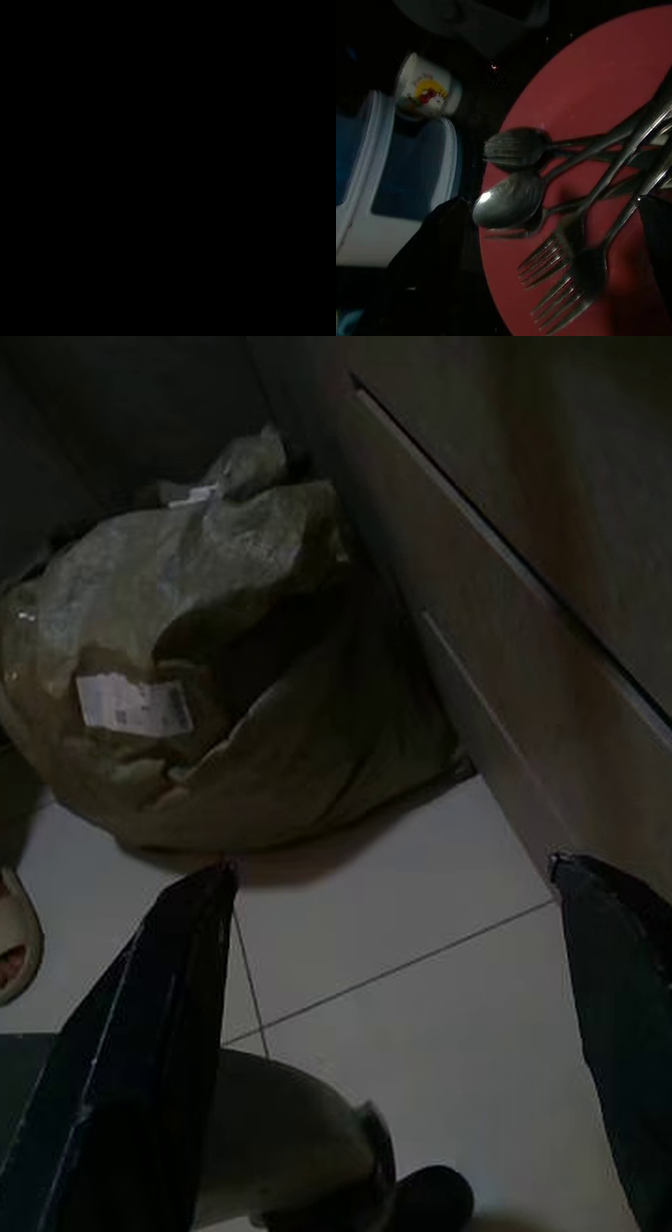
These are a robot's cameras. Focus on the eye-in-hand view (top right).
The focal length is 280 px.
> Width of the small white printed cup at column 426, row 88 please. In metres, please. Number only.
0.110
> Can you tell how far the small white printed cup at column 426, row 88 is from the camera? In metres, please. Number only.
0.413
